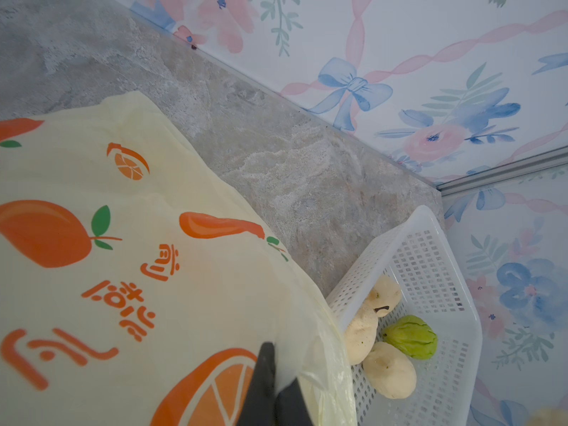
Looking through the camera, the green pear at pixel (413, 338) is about 16.5 inches away.
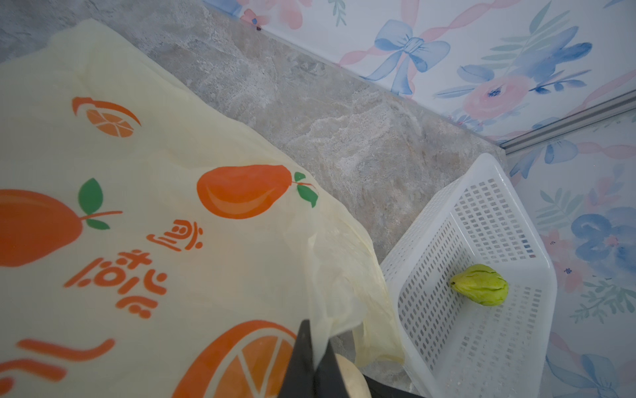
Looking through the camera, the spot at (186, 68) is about 10.9 inches away.
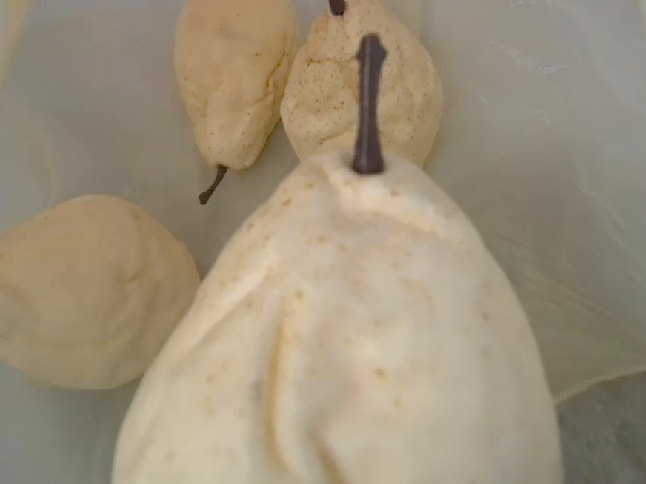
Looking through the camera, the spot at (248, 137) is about 9.8 inches away.
